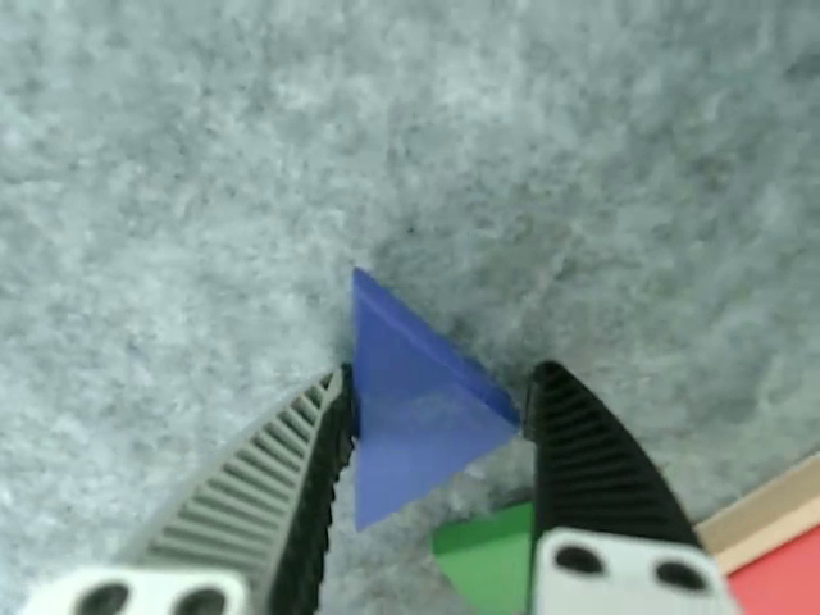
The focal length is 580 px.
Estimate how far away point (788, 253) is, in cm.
11.5
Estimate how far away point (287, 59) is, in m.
0.101
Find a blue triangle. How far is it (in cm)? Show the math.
Pixel: (408, 386)
Edges: (354, 399), (509, 397)
Span in the image = √((509 - 354)² + (399 - 397)²) = 155 px
True span ≈ 3.4 cm
Distance from the camera = focal length × true span / span in the image = 580 × 3.4 / 155 = 12.7 cm
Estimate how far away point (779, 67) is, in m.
0.098
